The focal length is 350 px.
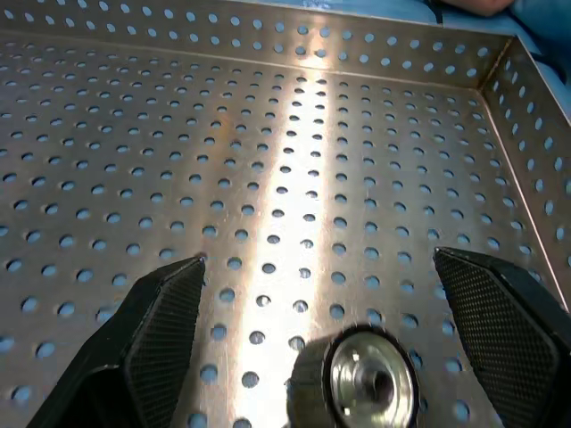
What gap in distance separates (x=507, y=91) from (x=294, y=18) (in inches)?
6.17

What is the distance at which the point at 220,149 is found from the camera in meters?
0.205

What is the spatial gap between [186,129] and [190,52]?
88 mm

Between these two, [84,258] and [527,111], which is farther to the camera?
[527,111]

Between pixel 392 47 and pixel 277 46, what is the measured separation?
0.083 m

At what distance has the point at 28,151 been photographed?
0.629 feet

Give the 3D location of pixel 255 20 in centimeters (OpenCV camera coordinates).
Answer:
(-2.2, -13.8, 24.7)

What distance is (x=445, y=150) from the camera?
22.7cm

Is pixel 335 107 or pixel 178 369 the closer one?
pixel 178 369

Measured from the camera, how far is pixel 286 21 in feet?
0.805

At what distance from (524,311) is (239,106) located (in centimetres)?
20.3

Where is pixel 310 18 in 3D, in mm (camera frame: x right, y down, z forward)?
(17, -137, 243)

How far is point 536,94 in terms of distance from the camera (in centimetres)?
21.3

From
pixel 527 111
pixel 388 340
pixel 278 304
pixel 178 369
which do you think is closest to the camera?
pixel 178 369

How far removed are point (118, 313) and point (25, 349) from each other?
9.3 centimetres

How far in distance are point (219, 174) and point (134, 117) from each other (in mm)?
73

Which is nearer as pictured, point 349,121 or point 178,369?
point 178,369

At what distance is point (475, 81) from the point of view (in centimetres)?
26.8

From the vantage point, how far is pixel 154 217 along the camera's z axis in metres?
0.172

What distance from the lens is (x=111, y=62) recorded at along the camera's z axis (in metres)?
0.249

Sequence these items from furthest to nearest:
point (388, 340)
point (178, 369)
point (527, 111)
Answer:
point (527, 111) → point (388, 340) → point (178, 369)

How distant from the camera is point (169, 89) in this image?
0.775 ft

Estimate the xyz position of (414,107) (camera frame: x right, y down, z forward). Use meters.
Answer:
(0.093, -0.078, 0.252)
